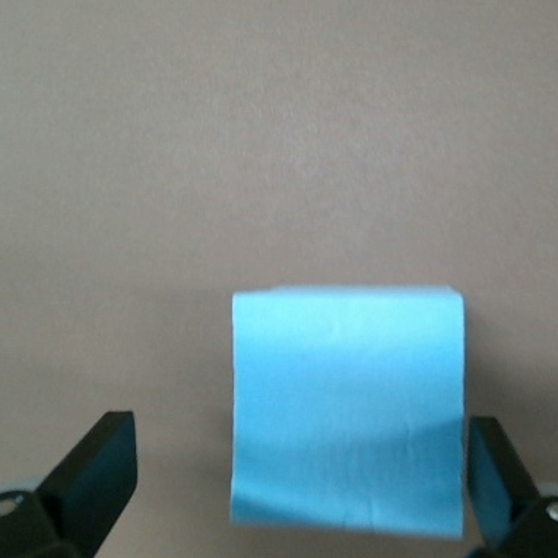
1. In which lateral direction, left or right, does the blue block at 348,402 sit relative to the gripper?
right
